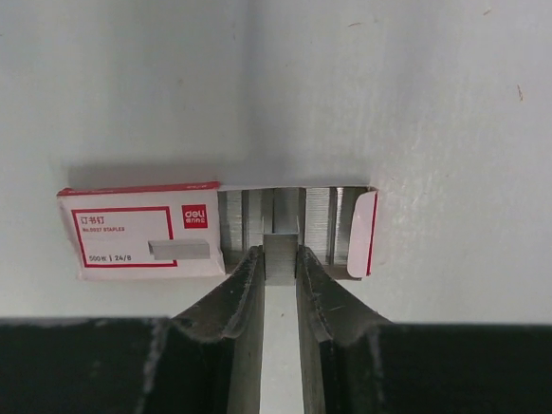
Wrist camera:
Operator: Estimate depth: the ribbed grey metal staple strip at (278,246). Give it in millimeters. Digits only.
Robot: 149
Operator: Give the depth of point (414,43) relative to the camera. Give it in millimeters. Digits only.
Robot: 139
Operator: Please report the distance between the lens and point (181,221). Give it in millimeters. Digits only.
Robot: 151
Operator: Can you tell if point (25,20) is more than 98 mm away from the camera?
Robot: Yes
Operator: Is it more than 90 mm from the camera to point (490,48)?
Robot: Yes
